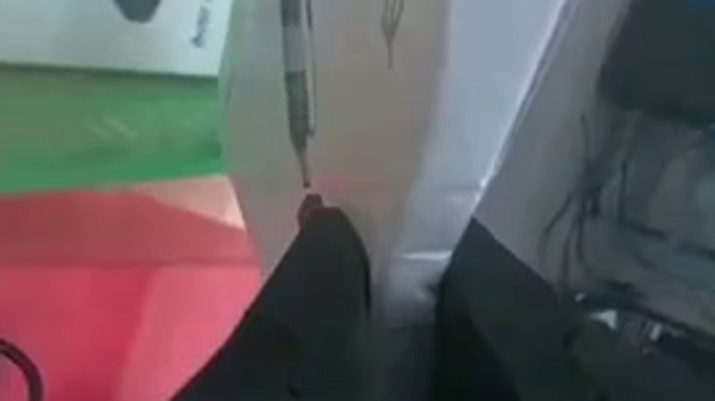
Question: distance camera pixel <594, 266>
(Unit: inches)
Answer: Roughly 115.1 in

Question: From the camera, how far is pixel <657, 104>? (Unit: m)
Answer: Roughly 2.536 m

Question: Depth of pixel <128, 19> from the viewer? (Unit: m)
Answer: Roughly 0.209 m

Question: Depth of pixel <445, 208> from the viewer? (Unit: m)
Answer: Roughly 0.087 m

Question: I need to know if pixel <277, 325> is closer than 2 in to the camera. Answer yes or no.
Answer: No

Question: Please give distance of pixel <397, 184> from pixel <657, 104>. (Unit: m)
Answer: Roughly 2.608 m

